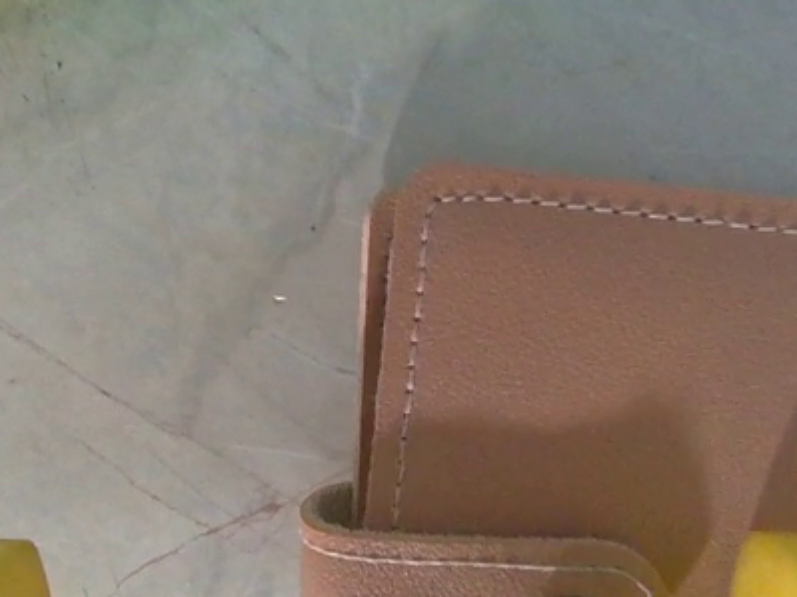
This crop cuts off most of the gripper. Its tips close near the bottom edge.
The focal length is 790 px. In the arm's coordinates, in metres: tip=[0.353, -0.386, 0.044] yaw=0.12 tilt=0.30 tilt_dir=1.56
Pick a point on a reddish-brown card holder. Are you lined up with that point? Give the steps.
Reddish-brown card holder: at (672, 400)
Going straight down, the gripper lands at: (386, 576)
Gap right in the image ≈ 0.033 m
Gap up in the image ≈ 0.022 m
Image right, in the arm's axes = (cos(yaw), sin(yaw)) = (cos(0.12), sin(0.12)) = (0.993, 0.120)
Image up, in the arm's axes = (-sin(yaw), cos(yaw)) = (-0.120, 0.993)
Move = gap right * image right + gap up * image up = 0.033 * (0.993, 0.120) + 0.022 * (-0.120, 0.993) = (0.030, 0.026) m
Target = tip + move = (0.353, -0.386) + (0.030, 0.026) = (0.383, -0.360) m
Length of the move = sqrt(0.030^2 + 0.026^2) = 0.040 m
Lined up (within 0.02 m)? 0.040 >= 0.02, so no
